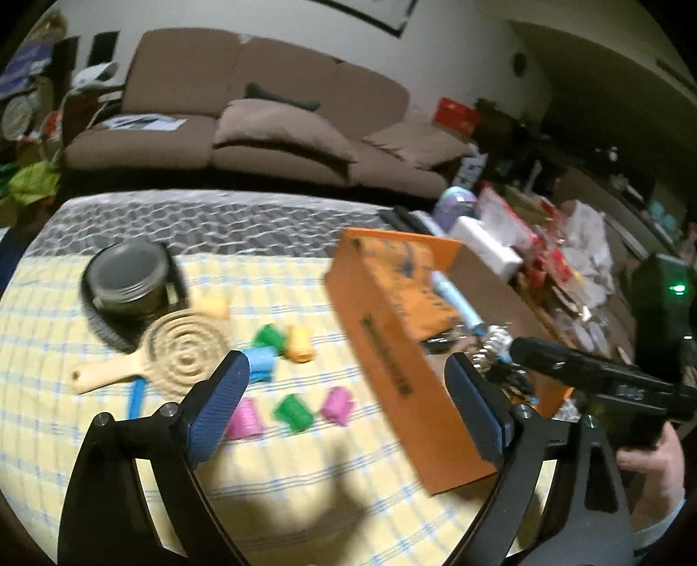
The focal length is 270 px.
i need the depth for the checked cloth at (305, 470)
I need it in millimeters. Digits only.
181

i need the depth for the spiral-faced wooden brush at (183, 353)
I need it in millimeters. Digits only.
195

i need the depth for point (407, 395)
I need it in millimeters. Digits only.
214

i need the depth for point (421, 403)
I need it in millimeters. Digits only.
197

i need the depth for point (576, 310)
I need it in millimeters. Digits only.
388

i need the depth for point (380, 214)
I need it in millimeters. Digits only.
630

